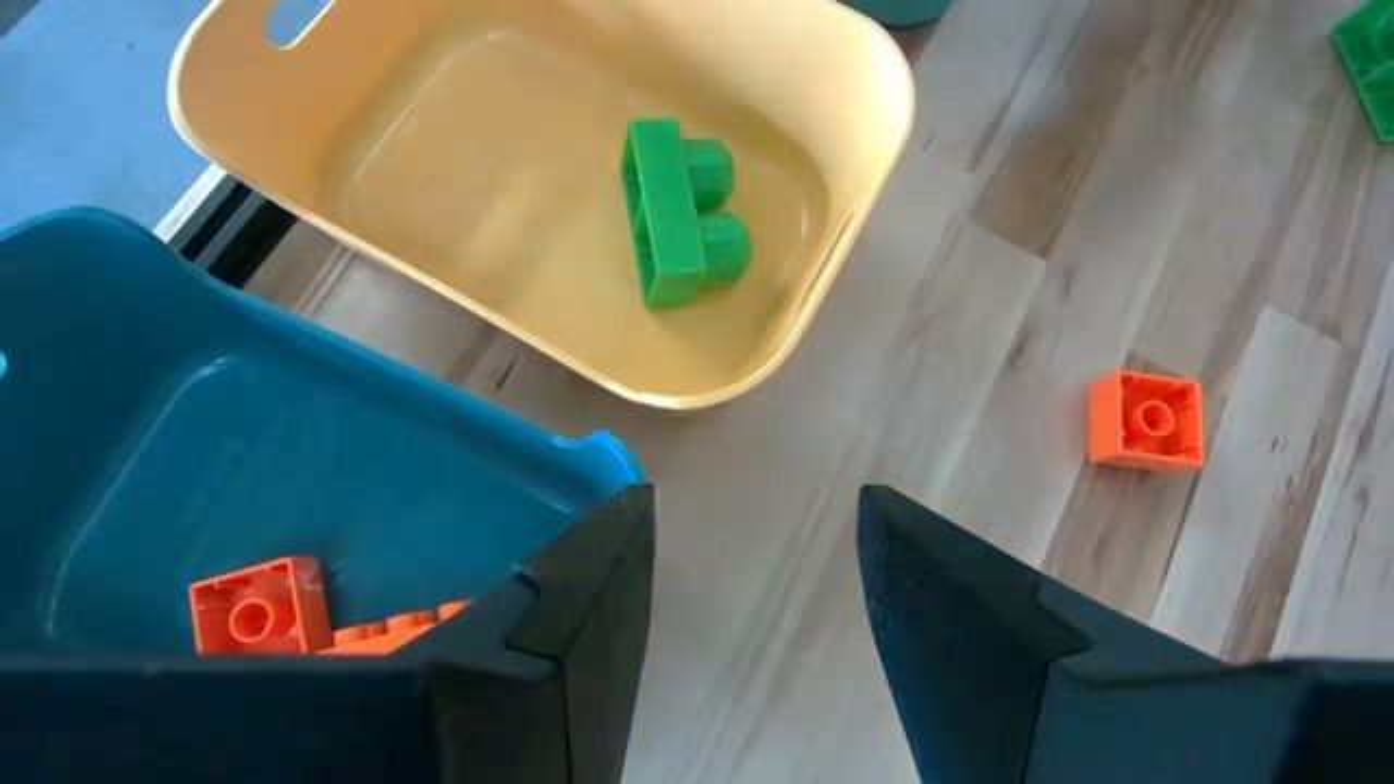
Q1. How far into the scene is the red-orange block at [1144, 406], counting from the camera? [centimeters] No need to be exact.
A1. 26

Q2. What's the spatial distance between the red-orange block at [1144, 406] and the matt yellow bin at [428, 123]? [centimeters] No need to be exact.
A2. 30

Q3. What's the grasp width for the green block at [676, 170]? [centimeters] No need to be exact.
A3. 4

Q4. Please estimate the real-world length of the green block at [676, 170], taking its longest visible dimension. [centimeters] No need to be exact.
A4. 7

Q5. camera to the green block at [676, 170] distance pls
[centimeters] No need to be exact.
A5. 26

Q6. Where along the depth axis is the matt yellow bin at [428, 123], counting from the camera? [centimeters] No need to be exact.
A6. 29

